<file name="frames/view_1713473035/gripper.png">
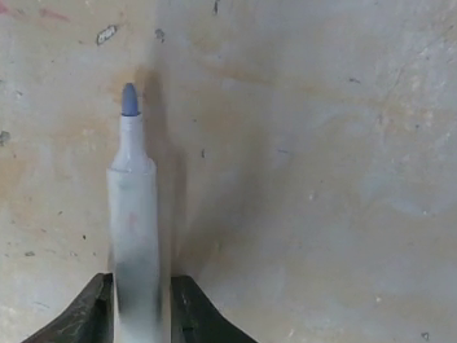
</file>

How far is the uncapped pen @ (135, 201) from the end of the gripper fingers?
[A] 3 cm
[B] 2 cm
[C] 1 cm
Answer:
A
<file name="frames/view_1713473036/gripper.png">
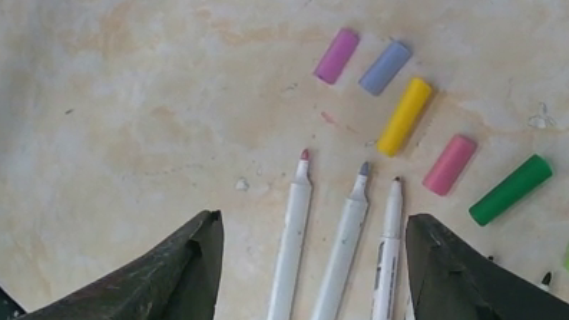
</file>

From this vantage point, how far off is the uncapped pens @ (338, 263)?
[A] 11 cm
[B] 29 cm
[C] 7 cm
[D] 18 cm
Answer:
B
